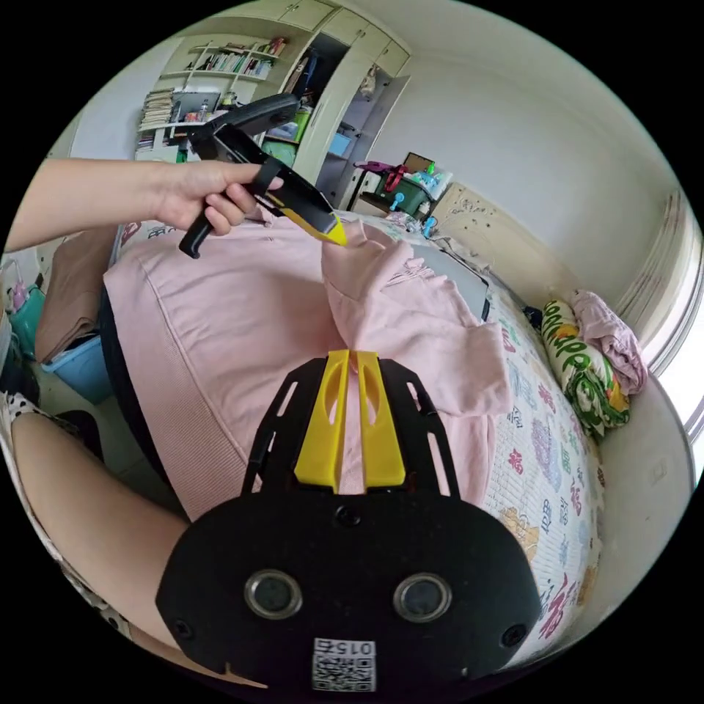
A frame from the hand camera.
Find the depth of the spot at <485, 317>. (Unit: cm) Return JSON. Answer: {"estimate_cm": 110}
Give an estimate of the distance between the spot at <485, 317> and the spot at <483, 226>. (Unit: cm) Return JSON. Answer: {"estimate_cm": 249}
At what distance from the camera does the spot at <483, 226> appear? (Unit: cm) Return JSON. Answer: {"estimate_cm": 238}
